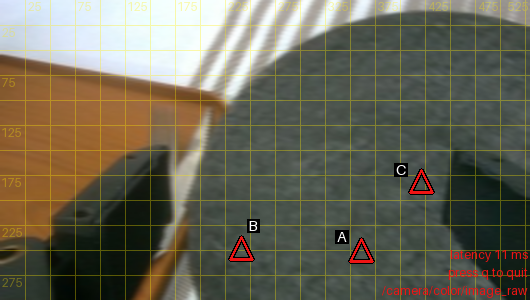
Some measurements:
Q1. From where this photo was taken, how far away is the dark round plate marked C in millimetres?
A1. 170 mm

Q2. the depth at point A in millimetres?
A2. 166 mm

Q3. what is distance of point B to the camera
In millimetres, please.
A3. 181 mm

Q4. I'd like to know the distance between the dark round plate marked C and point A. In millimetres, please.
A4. 44 mm

